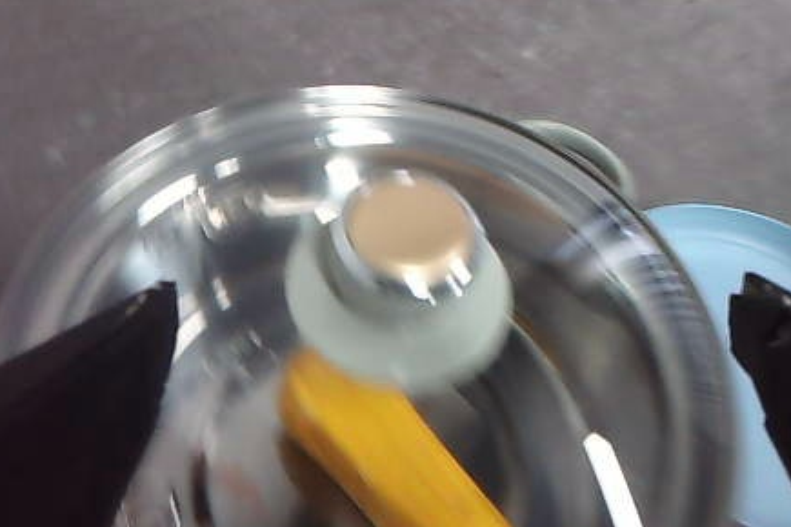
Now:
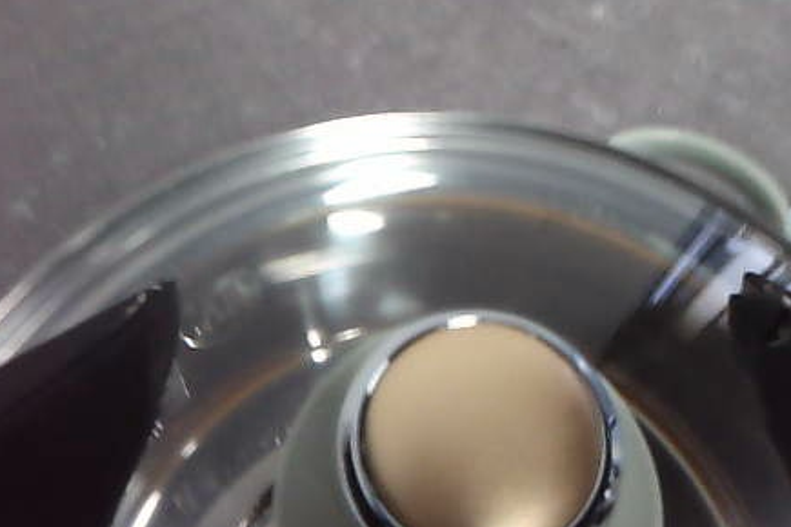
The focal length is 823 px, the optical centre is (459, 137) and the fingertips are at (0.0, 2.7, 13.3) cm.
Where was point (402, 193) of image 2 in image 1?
[367, 146]
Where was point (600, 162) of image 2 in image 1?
[511, 138]
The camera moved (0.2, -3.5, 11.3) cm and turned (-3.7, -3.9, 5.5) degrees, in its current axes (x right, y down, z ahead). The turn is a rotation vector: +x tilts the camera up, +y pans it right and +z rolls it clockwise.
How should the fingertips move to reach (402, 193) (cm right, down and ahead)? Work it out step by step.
Same point in image 1: (367, 146)
Lens distortion: small
Corrected for the turn = (367, 146) rotated by (3.7, 3.9, -5.5) degrees = (422, 99)
Shift in y = 99 - 193 = -94 px
Pixels from centre = 99 - 137 = -38 px
Depth = (focal length * move down - pixels from centre * move ahead) / shift = (823 * (-3.5) - (-38) * 11.3) / (-94) = (-2880.5 - (-429.4)) / (-94) = -2451.1 / (-94) = 26.1 cm
Right of the camera = (x - centre x) * depth / focal length = (402 - 459) * 26.1 / 823 = -1.8 cm
Down from the camera = (y - centre y) * depth / focal length = (193 - 137) * 26.1 / 823 = 1.8 cm
From the fingertips = (right, down, depth) - fingertips = (-1.8, 1.8, 26.1) - (0.0, 2.7, 13.3) = (-1.8, -0.9, 12.8) cm
Between the fingers? no
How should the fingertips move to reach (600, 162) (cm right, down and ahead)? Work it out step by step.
Same point in image 1: (511, 138)
Lens distortion: small
Corrected for the turn = (511, 138) rotated by (3.7, 3.9, -5.5) degrees = (565, 77)
Shift in y = 77 - 162 = -85 px
Pixels from centre = 77 - 137 = -60 px
Depth = (focal length * move down - pixels from centre * move ahead) / shift = (823 * (-3.5) - (-60) * 11.3) / (-85) = (-2880.5 - (-678)) / (-85) = -2202.5 / (-85) = 25.9 cm
Right of the camera = (x - centre x) * depth / focal length = (600 - 459) * 25.9 / 823 = 4.4 cm
Down from the camera = (y - centre y) * depth / focal length = (162 - 137) * 25.9 / 823 = 0.8 cm
From the fingertips = (right, down, depth) - fingertips = (4.4, 0.8, 25.9) - (0.0, 2.7, 13.3) = (4.4, -1.9, 12.6) cm
Between the fingers? no
